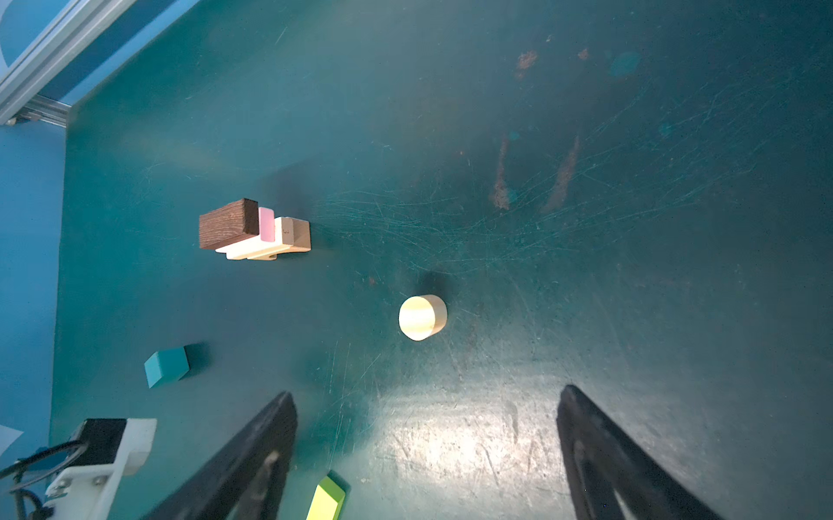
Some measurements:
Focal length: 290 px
Pulled directly away from the camera, would the smooth tan cylinder at (x=423, y=313) lead the way ahead of the teal cube at (x=166, y=367)? -> no
Suppose the camera were aimed squarely at the smooth tan cylinder at (x=423, y=313). Which way, left or right, should it pan to center the teal cube at (x=166, y=367)? -> left
Would the smooth tan cylinder at (x=423, y=313) need a longer hook than the teal cube at (x=166, y=367) to pull it in to the camera? -> no
If this shot were displayed mirrored, like a selfie preview, is the teal cube at (x=166, y=367) on the right or left of the smooth tan cylinder at (x=423, y=313)? -> right
